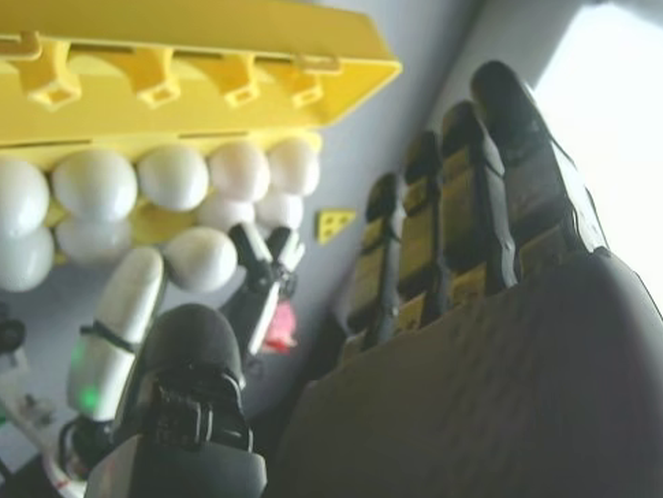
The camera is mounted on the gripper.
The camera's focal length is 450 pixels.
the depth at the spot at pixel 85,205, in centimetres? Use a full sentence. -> The camera sees the spot at pixel 85,205 at a depth of 26.0cm.
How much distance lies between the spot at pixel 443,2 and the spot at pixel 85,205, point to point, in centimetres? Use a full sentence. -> Going straight from the spot at pixel 443,2 to the spot at pixel 85,205 covers 30.3cm.
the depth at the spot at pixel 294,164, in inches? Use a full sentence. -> Along the camera's viewing axis, the spot at pixel 294,164 is 13.2in out.
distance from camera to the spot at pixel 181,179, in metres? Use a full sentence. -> The spot at pixel 181,179 is at a depth of 0.284m.
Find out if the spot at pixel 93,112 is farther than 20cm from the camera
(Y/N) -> Y.
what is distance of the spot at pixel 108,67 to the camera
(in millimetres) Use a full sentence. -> Looking through the camera, the spot at pixel 108,67 is about 247mm away.
